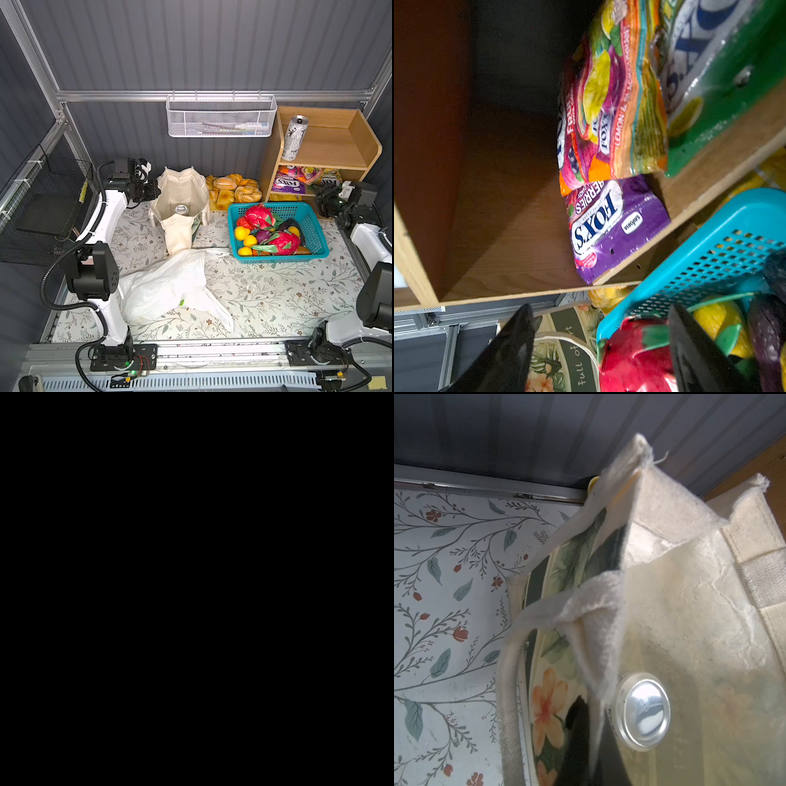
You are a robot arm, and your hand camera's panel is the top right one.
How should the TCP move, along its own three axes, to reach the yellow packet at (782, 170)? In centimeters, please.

16.8 cm to the right / 1.3 cm up / 12.5 cm forward.

